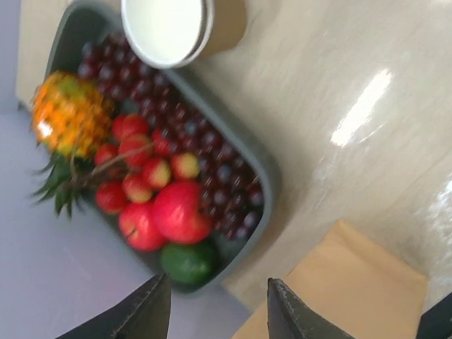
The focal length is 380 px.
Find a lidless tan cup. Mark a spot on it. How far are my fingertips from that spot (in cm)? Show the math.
Where the fingertips would meet: at (217, 280), depth ≈ 14.8 cm
Lidless tan cup: at (176, 23), depth ≈ 31.6 cm
Ahead = object depth − fingertip depth = 31.6 − 14.8 = 16.8 cm
Right of the fingertips ≈ -4.5 cm
Down from the fingertips ≈ -19.0 cm
Straight-line distance = √(ahead² + right² + down²) = √(16.8² + (-4.5)² + (-19.0)²) = 25.8 cm
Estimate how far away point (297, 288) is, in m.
0.305
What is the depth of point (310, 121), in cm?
39.1
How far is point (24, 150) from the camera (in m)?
0.625
